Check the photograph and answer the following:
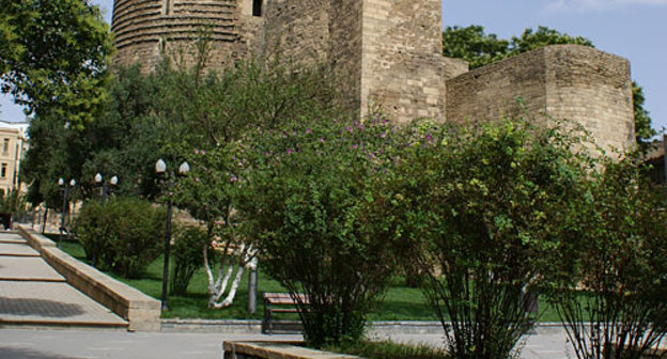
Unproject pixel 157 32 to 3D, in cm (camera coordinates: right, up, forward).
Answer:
(-699, 584, 2508)

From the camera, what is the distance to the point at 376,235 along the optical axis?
5.77 m

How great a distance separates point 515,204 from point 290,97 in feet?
36.7

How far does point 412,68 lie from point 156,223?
26.2 feet

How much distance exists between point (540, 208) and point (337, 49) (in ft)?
45.4

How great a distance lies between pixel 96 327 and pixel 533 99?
12.5 metres

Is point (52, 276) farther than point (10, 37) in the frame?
Yes

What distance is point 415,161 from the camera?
17.8 feet

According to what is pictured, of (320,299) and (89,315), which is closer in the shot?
(320,299)

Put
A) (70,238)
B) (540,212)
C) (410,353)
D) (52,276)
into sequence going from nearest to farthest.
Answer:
1. (540,212)
2. (410,353)
3. (52,276)
4. (70,238)

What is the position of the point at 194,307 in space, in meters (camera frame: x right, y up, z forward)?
(-2.30, -2.10, 10.39)

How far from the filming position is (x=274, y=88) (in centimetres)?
1520

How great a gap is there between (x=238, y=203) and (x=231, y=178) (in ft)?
8.12

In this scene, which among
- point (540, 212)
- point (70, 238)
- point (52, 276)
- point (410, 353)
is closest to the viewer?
point (540, 212)

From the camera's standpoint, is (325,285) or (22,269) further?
(22,269)

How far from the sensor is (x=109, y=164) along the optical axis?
21469 mm

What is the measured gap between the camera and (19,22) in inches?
341

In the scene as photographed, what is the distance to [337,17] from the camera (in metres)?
18.2

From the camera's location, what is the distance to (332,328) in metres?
6.46

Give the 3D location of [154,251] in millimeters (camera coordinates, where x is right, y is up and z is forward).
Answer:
(-4075, -1642, 14367)

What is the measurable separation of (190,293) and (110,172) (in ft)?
34.6

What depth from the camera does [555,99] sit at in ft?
53.7

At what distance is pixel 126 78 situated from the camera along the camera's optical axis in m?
23.3
